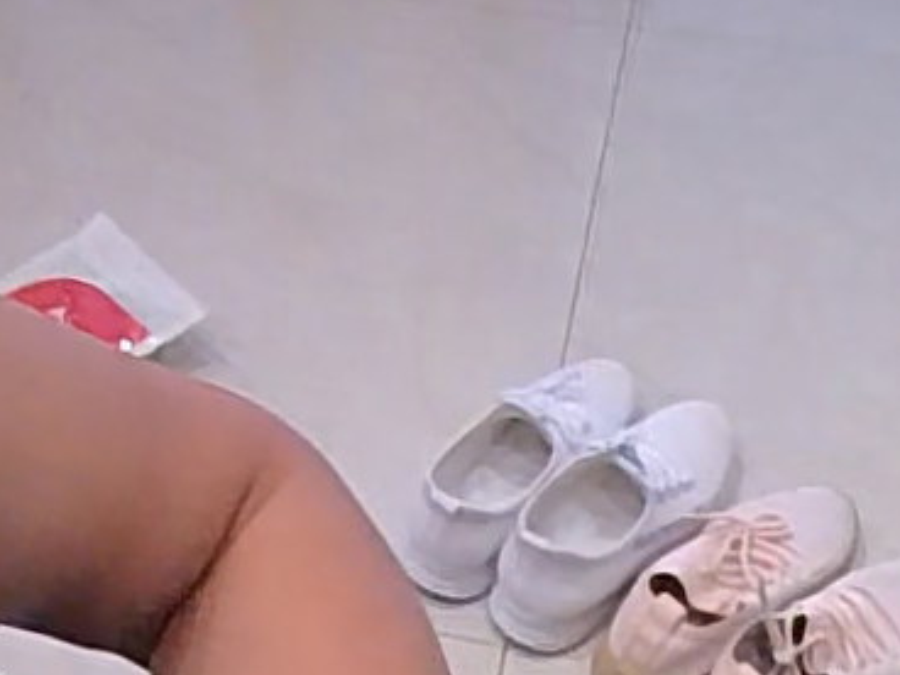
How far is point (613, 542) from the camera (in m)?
0.970
